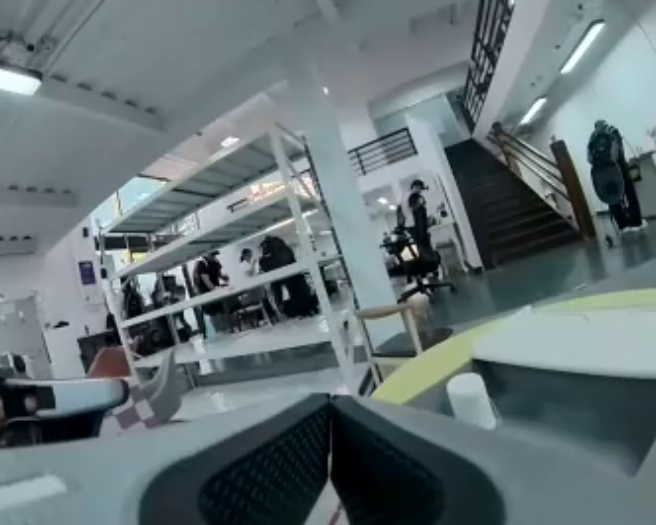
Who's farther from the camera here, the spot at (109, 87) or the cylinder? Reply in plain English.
Of the pair the spot at (109, 87) and the cylinder, the one farther out is the spot at (109, 87).
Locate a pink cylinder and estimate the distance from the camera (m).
I can't answer that: there isn't a pink cylinder in the photo.
